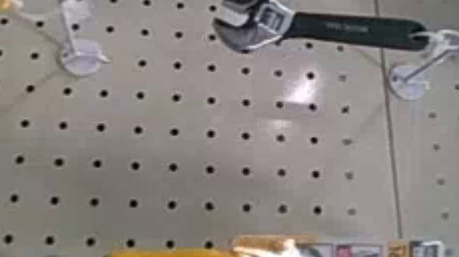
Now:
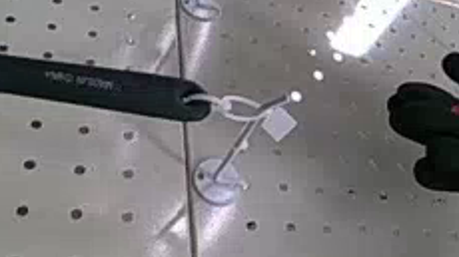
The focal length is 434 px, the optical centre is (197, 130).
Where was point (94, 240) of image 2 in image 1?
[325, 124]
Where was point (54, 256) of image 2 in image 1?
[304, 134]
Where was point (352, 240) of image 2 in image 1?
out of view
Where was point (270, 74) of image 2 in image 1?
out of view
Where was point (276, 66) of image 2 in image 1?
out of view
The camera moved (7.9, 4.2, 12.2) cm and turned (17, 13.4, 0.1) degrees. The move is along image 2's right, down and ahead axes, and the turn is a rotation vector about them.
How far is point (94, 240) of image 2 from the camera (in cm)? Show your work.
Match in image 1: (325, 124)
Lens distortion: small
With the camera's turn undone = (325, 124) rotated by (-17, -13.4, -0.1) degrees = (222, 254)
Disparity in x = 222 - 94 = 128 px
Pixels from centre = 222 - 197 = 25 px
Depth = (focal length · move right - pixels from centre · move ahead) / disparity = (434 · 7.9 - 25 · 12.2) / 128 = (3428.6 - 305) / 128 = 3123.6 / 128 = 24.4 cm
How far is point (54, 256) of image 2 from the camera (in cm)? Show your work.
Match in image 1: (304, 134)
Lens distortion: small
With the camera's turn undone = (304, 134) rotated by (-17, -13.4, -0.1) degrees = (202, 265)
Disparity in x = 202 - 54 = 148 px
Pixels from centre = 202 - 197 = 5 px
Depth = (focal length · move right - pixels from centre · move ahead) / disparity = (434 · 7.9 - 5 · 12.2) / 148 = (3428.6 - 61) / 148 = 3367.6 / 148 = 22.8 cm
